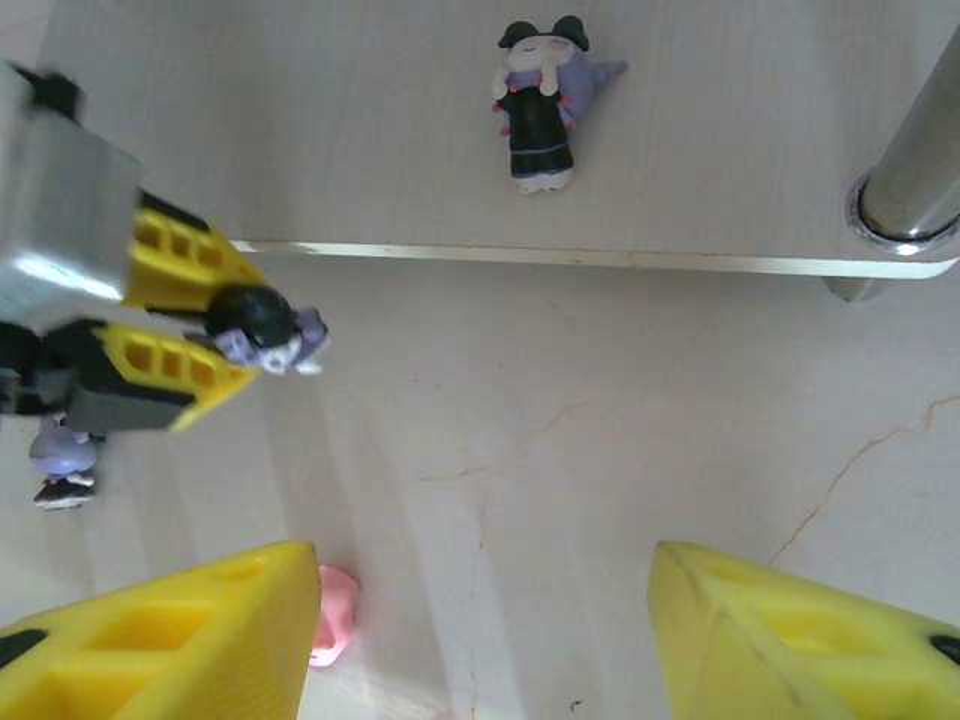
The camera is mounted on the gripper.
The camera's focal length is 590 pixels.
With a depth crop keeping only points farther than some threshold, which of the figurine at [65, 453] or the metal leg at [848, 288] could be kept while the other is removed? The figurine
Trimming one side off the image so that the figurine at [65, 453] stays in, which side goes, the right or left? Right
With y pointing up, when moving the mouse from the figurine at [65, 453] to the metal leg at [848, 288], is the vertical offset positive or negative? Positive
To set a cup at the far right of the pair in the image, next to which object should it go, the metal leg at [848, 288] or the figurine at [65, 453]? The metal leg
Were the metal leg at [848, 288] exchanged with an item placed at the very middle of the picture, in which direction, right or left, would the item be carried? Right
